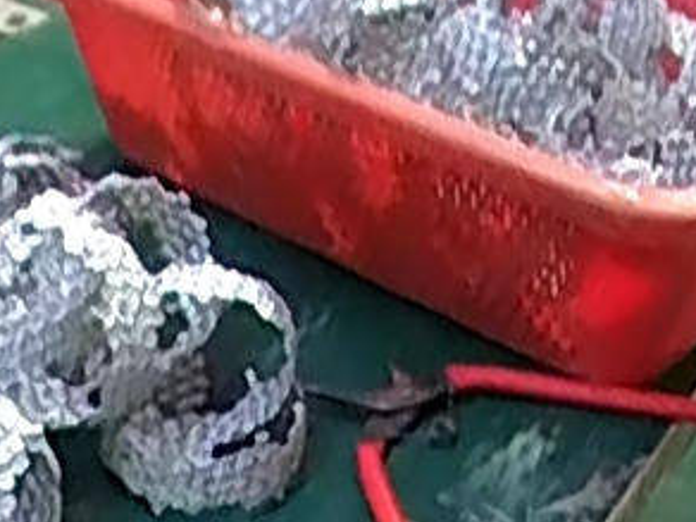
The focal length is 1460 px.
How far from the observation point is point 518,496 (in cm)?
46.2

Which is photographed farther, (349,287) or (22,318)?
(349,287)

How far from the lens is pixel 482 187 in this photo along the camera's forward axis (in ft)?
1.53

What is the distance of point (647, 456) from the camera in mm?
483

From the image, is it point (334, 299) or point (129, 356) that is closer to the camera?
point (129, 356)

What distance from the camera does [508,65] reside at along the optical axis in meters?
0.52

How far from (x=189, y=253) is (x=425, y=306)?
0.10 metres

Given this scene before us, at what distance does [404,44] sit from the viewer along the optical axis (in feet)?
1.76

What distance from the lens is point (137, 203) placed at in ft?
1.61

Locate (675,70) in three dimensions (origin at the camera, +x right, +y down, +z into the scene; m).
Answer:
(0.133, -0.077, 0.587)

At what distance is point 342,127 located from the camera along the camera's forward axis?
49.9 centimetres

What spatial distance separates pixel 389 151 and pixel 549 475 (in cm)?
12.0

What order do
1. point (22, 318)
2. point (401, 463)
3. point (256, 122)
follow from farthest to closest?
point (256, 122), point (401, 463), point (22, 318)

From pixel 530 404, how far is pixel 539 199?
0.09 meters

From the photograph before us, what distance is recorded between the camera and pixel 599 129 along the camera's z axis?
465 millimetres

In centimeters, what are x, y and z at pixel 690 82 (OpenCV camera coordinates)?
(13.8, -7.2, 58.6)

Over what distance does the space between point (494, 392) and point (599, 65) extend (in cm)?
11.7

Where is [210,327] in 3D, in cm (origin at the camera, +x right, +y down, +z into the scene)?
(-4.4, 2.2, 48.0)

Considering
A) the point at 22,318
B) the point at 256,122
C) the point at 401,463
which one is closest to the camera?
the point at 22,318

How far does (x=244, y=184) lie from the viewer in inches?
22.30

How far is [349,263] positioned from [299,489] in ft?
0.38

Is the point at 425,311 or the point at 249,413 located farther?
the point at 425,311
